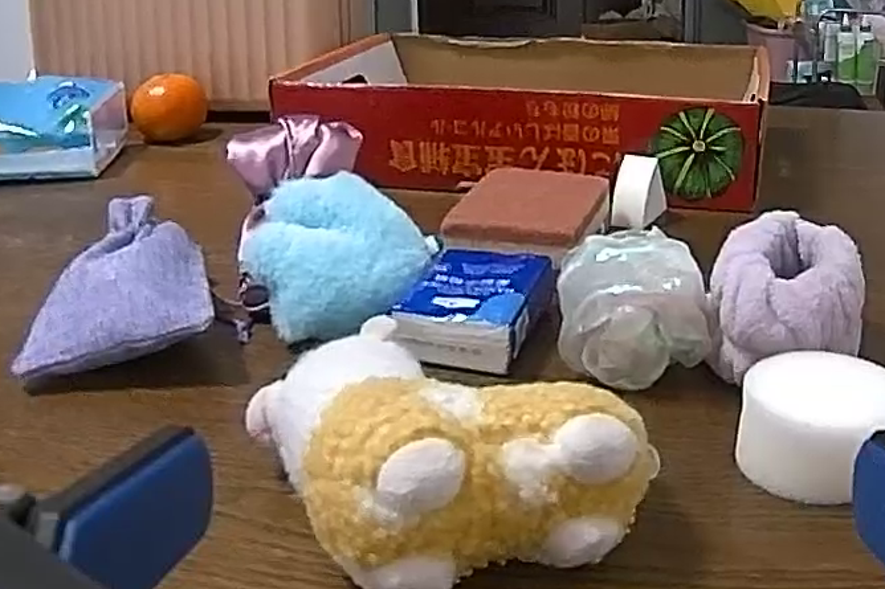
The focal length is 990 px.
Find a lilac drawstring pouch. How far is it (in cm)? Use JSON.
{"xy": [118, 303], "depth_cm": 38.9}
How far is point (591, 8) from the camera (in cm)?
509.1
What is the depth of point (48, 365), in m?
0.375
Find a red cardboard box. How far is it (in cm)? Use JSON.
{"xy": [522, 118], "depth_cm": 61.2}
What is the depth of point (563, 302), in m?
0.396
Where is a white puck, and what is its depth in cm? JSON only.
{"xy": [820, 422], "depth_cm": 30.6}
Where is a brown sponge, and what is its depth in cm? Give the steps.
Pixel: (529, 211)
Edges: (452, 206), (604, 223)
Apparent size = sqrt((604 - 452)**2 + (223 - 206)**2) = 153 px
Actual size ~ 7.9 cm
Depth = focal length * actual size / apparent size = 990 * 7.9 / 153 = 51.1 cm
